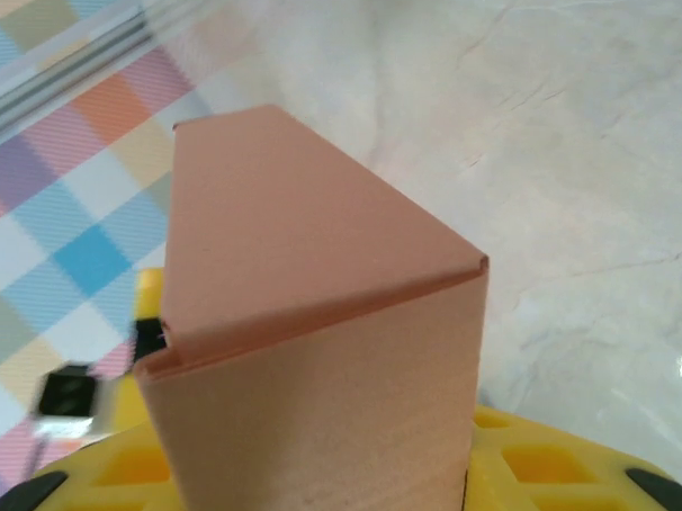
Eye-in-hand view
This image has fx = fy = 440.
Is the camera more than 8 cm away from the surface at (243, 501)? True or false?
false
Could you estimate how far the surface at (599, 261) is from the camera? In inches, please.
About 8.5 in from the camera.
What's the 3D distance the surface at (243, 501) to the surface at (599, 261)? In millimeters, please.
Roughly 212 mm.
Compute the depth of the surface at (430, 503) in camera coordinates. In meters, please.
I'd say 0.070 m.
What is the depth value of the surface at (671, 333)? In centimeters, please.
I'd say 20.8 cm.
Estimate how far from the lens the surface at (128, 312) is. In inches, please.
Somewhere near 27.9 in.
